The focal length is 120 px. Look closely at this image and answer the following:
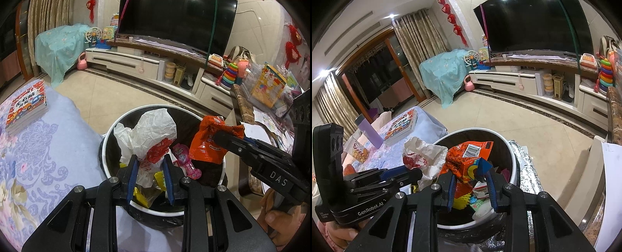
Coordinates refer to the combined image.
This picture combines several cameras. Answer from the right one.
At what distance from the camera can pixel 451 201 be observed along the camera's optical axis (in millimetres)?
73

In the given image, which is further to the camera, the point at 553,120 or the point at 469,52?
the point at 469,52

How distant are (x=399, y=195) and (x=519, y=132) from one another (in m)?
0.90

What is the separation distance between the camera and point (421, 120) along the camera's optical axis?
46.8 centimetres

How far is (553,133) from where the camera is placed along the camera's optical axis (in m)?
0.70

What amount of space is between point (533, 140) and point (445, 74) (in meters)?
1.49

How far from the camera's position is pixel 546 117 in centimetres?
82.9

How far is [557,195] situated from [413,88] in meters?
2.90

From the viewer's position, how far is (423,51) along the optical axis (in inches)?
76.76

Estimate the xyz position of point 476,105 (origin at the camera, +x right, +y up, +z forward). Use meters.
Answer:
(0.082, 0.331, 1.427)

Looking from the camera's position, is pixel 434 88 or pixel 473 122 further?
pixel 434 88

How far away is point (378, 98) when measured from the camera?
2726 millimetres

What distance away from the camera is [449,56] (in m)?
1.69

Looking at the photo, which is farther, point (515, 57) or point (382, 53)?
point (382, 53)

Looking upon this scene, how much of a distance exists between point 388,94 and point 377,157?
3.44 metres

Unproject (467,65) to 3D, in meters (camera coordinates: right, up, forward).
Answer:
(-0.022, 1.030, 1.598)

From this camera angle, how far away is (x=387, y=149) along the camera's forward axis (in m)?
0.41
